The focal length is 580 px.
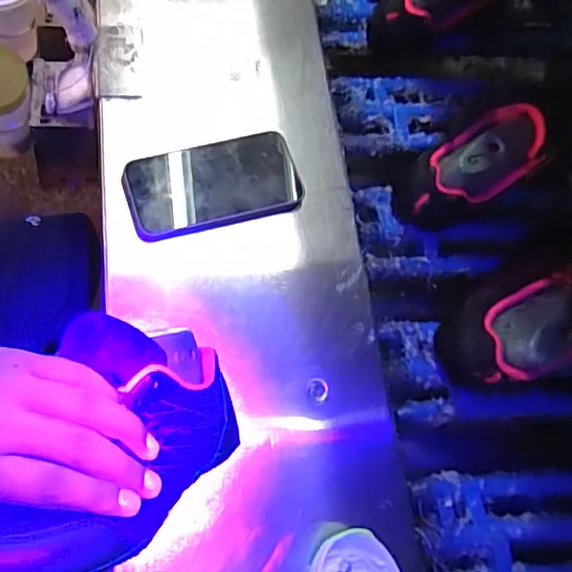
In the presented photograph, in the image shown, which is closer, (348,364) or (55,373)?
(55,373)

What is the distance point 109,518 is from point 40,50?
58.7 cm

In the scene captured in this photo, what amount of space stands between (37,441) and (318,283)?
332 millimetres

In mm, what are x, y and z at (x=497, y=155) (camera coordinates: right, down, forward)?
(184, -123, 584)

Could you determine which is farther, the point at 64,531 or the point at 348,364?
the point at 348,364

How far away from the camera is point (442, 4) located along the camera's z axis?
0.661 m

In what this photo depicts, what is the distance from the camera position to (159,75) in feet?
1.878

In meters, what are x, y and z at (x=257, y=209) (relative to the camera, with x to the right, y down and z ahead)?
(-0.031, -0.074, 0.547)

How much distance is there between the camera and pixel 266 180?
1.818 ft

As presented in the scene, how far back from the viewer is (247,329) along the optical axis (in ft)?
1.728

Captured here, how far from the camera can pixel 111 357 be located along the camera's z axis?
1.129ft

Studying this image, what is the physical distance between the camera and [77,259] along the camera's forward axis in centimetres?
59.8

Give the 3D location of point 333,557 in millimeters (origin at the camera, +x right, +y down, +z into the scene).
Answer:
(29, 206, 481)

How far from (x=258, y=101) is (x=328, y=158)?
9.3cm

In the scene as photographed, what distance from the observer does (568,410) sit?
648mm

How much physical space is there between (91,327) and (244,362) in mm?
187

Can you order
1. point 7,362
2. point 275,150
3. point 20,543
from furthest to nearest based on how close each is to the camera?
point 275,150, point 7,362, point 20,543

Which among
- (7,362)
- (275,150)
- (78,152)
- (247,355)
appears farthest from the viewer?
(78,152)

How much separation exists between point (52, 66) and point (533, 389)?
0.597 m

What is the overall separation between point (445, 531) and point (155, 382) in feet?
1.100

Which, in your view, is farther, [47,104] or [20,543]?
[47,104]

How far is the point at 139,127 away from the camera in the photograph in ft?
1.822

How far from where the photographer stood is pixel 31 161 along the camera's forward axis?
4.172 ft
